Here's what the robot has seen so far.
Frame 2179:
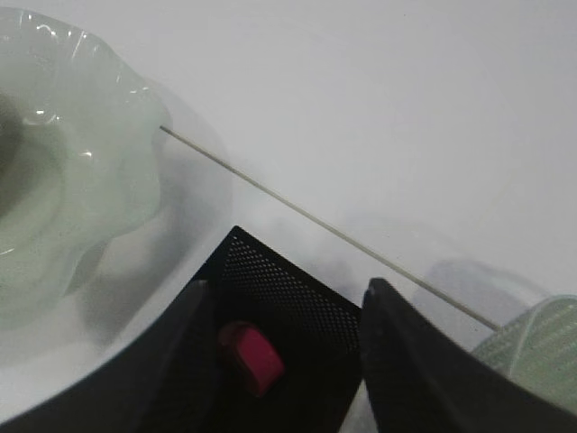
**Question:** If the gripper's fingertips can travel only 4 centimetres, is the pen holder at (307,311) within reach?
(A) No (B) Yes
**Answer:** (A) No

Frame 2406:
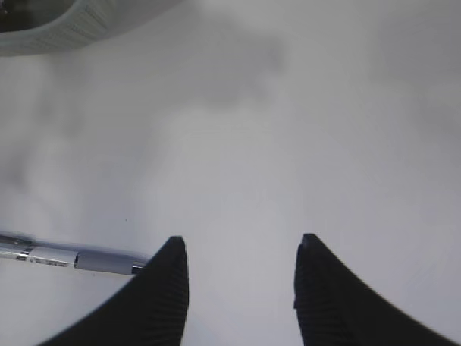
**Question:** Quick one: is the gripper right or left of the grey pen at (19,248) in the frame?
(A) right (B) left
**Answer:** (A) right

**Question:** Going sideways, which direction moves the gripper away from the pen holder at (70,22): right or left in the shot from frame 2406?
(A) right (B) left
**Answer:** (A) right

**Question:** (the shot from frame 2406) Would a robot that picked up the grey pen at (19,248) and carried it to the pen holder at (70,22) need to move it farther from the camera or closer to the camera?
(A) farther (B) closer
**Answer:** (B) closer

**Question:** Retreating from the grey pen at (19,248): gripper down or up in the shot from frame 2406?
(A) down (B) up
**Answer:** (B) up

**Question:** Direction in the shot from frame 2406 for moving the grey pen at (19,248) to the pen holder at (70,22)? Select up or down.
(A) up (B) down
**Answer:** (A) up

